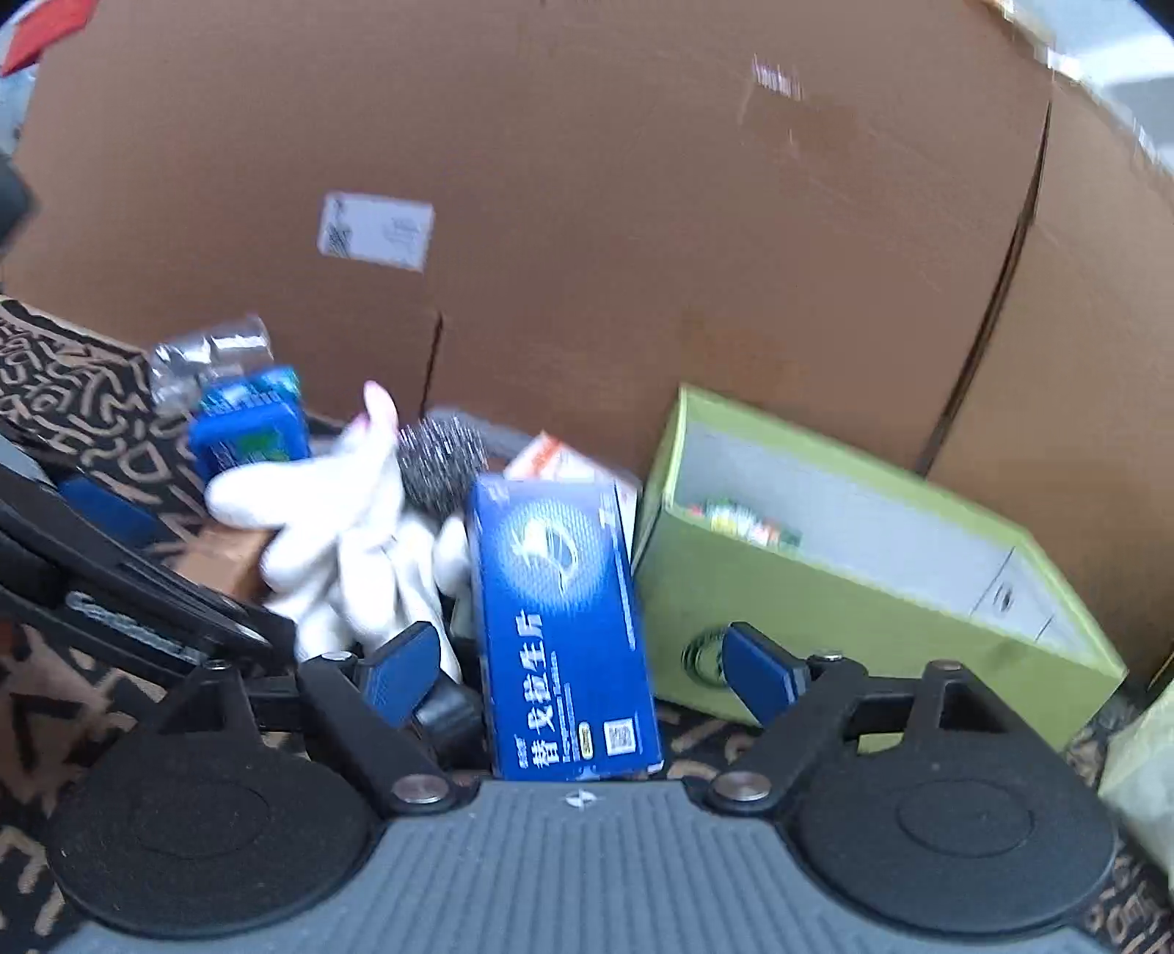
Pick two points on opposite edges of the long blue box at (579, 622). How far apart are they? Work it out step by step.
True size ≈ 5.8 cm
Edge pixels: (477, 635), (636, 616)
Apparent size = √((636 − 477)² + (635 − 616)²) = 160 px
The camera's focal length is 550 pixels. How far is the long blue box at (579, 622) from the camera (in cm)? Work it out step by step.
Depth = focal length × true size ÷ apparent size = 550 × 5.8 ÷ 160 = 19.9 cm
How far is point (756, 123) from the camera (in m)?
0.26
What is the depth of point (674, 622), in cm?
22.4
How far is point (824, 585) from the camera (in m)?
0.20
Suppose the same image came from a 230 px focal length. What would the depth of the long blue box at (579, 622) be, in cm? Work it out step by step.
Depth = focal length × true size ÷ apparent size = 230 × 5.8 ÷ 160 = 8.3 cm
